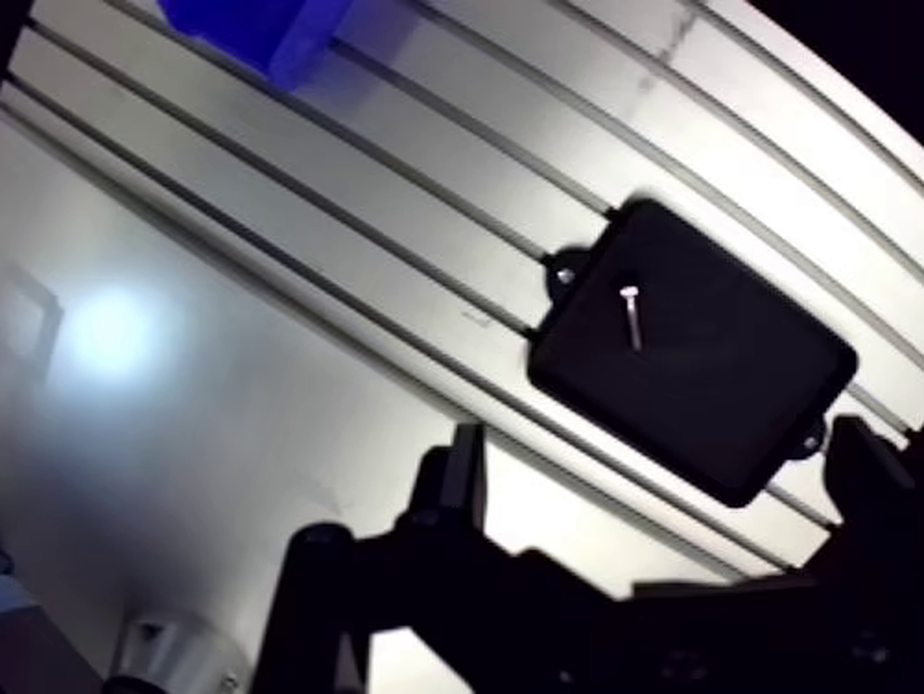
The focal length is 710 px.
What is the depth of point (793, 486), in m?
0.519
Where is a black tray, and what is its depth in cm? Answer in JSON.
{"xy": [734, 397], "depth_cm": 49.4}
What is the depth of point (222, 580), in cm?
56.0
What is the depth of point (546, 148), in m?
0.451
